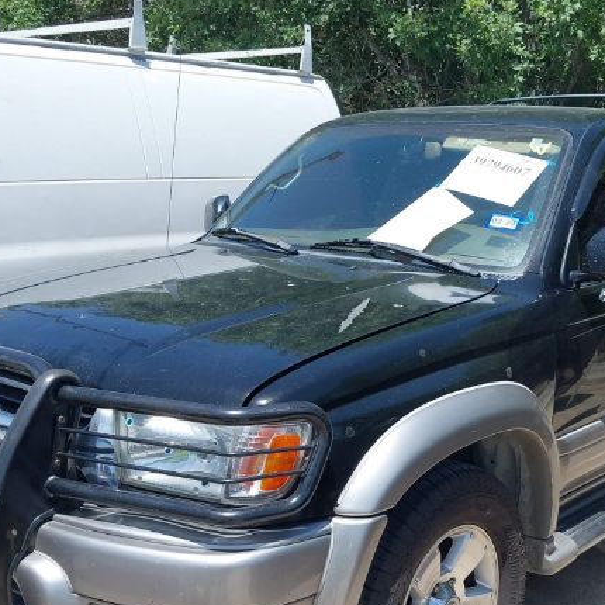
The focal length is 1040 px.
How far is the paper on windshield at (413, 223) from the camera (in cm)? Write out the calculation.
Edge pixels: (367, 238), (472, 211)
Actual size: about 39.8 cm
Size in pixels = sqrt((472 - 367)^2 + (238 - 211)^2) = 108 px
Distance = focal length * actual size / size in pixels = 1040 * 39.8 / 108 = 383.3 cm
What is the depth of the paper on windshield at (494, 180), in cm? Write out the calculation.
Edge pixels: (440, 186), (547, 161)
Actual size: about 40.8 cm
Size in pixels = sqrt((547 - 440)^2 + (186 - 161)^2) = 110 px
Distance = focal length * actual size / size in pixels = 1040 * 40.8 / 110 = 385.7 cm
